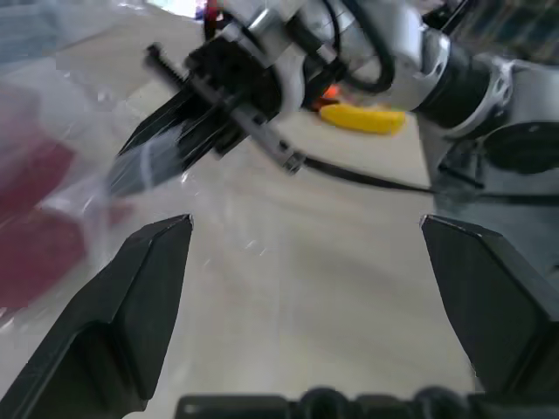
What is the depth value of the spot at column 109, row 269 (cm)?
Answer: 6.8 cm.
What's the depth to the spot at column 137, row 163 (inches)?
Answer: 6.9 in.
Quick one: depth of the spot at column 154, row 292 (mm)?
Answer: 71 mm.
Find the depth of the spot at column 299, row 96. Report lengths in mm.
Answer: 200 mm.
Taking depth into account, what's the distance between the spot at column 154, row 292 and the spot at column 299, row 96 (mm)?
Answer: 158 mm.
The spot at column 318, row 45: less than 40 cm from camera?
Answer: Yes.
